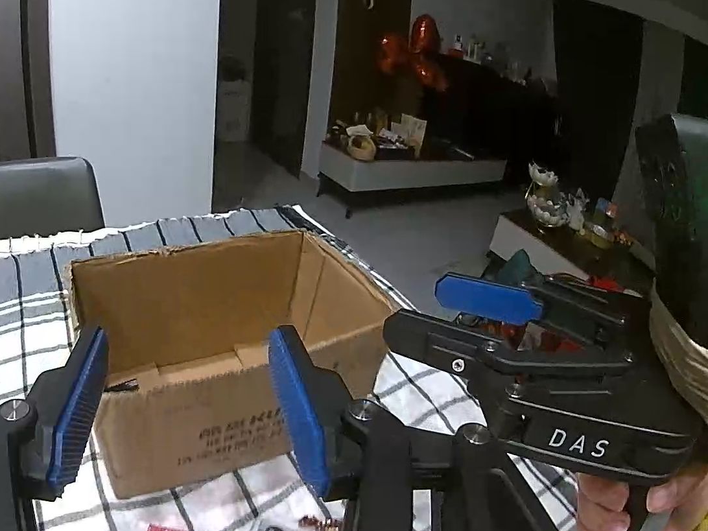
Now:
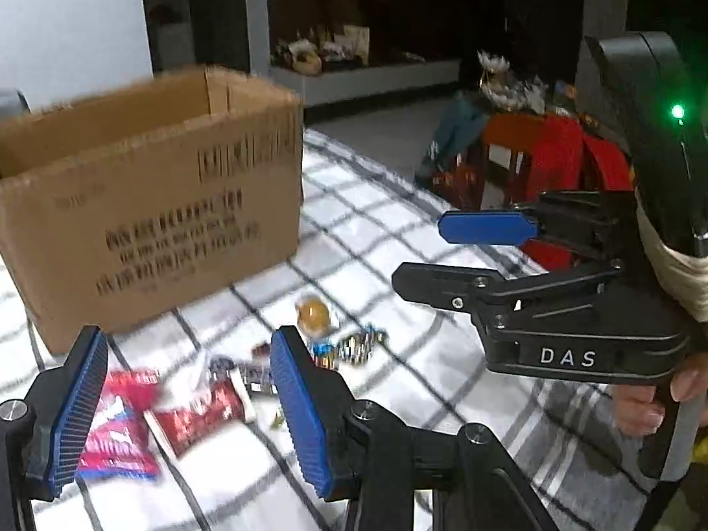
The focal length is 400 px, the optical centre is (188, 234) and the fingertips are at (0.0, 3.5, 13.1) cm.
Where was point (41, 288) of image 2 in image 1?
[129, 464]
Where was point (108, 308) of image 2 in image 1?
[180, 472]
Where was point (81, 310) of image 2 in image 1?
[156, 475]
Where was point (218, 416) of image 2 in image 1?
out of view
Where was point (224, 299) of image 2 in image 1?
[280, 466]
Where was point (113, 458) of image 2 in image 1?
out of view
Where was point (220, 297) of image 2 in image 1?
[278, 463]
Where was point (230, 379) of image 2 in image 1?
out of view
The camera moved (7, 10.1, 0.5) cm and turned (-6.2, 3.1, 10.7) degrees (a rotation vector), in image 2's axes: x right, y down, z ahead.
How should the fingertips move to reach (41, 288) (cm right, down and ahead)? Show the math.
In image 1: (129, 464)
Lens distortion: too large to triangulate
Depth by eye ≈ 25.2 cm
Right of the camera ≈ -9.8 cm
Down from the camera ≈ 3.6 cm
From the fingertips = (right, down, depth) - fingertips = (-9.8, 3.6, 25.2) - (0.0, 3.5, 13.1) = (-9.8, 0.1, 12.1) cm
Between the fingers? no
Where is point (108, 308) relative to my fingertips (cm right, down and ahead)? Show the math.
In image 1: (180, 472)
Lens distortion: too large to triangulate
Depth by eye ≈ 28.8 cm
Right of the camera ≈ -5.9 cm
Down from the camera ≈ 5.5 cm
From the fingertips = (right, down, depth) - fingertips = (-5.9, 5.5, 28.8) - (0.0, 3.5, 13.1) = (-5.9, 2.0, 15.7) cm
Between the fingers? no
